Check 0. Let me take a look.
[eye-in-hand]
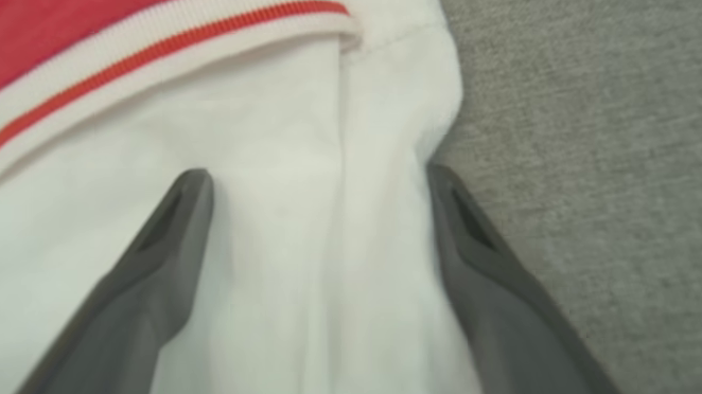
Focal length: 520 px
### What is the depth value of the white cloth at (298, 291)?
Maybe 9.4 centimeters.

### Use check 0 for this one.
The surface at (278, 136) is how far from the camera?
Depth: 10.4 centimeters.

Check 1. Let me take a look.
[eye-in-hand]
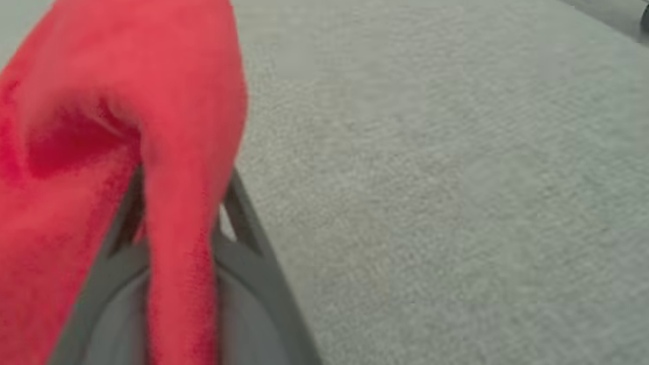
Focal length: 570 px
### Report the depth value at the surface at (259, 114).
26.1 centimeters or so.

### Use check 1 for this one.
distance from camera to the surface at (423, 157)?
24.4 centimeters.

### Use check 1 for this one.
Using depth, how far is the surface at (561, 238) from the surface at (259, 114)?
Estimated: 12.2 centimeters.

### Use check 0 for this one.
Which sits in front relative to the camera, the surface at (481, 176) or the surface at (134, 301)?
I'd say the surface at (134, 301).

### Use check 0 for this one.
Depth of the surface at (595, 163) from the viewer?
I'd say 9.7 centimeters.

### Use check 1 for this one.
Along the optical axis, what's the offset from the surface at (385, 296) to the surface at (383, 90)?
Roughly 6.7 centimeters farther from the camera.

